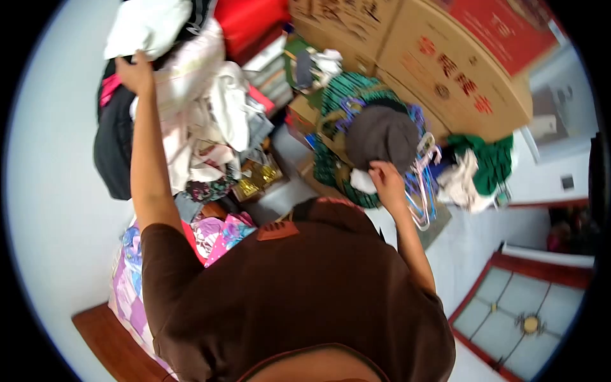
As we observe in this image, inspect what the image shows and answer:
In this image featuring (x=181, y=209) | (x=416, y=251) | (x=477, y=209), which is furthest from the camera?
(x=181, y=209)

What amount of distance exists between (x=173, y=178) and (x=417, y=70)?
33.71 inches

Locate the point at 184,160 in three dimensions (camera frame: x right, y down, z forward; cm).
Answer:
(-38.8, -6.5, 53.4)

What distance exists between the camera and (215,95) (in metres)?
0.539

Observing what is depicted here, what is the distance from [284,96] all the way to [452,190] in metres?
1.009

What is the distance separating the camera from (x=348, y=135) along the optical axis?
0.572m

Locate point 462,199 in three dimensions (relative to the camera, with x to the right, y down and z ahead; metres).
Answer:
(0.576, 0.071, 0.548)

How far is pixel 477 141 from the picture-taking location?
432 millimetres

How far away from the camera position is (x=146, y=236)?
0.664ft

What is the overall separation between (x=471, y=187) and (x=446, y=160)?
0.182 m

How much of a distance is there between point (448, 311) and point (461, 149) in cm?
245.7

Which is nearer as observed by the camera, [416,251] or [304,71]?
[416,251]

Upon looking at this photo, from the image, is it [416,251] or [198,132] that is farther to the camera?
[198,132]

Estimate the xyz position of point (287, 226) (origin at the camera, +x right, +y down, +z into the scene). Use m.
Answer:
(-0.031, 0.078, 0.325)

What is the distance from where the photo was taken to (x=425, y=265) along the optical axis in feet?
1.140

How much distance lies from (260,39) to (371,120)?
0.536 m

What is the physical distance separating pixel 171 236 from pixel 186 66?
39.8 cm

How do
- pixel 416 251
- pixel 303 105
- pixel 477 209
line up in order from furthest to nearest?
pixel 303 105
pixel 477 209
pixel 416 251

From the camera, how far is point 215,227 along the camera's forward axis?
0.941m

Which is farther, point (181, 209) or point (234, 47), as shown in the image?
point (181, 209)

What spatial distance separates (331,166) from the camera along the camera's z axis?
24.93 inches

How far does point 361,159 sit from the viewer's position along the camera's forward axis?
1.838 feet

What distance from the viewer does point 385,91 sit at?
1.828ft
